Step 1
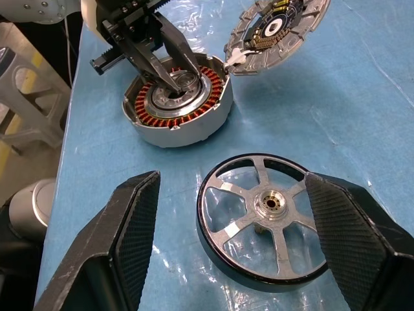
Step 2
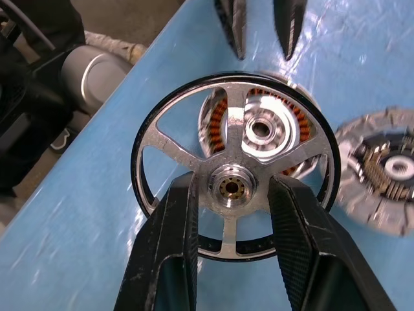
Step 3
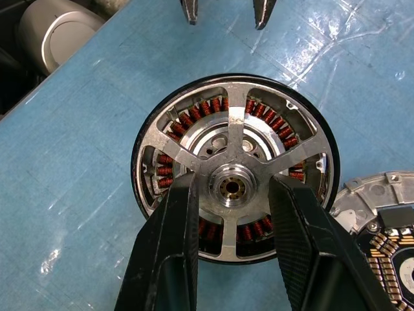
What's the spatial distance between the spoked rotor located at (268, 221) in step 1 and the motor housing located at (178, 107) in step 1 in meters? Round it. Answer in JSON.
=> {"estimate_m": 0.11}
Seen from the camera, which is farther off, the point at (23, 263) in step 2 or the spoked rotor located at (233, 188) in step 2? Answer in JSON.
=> {"estimate": "point at (23, 263) in step 2"}
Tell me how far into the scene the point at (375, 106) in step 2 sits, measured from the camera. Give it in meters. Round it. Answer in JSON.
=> {"estimate_m": 0.24}
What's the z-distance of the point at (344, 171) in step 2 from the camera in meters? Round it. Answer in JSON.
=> {"estimate_m": 0.17}
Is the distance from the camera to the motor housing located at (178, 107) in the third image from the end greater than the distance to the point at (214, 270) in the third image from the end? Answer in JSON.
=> {"estimate": true}
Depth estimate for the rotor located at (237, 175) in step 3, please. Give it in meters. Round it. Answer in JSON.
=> {"estimate_m": 0.10}
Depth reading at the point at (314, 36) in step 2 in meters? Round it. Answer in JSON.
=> {"estimate_m": 0.26}
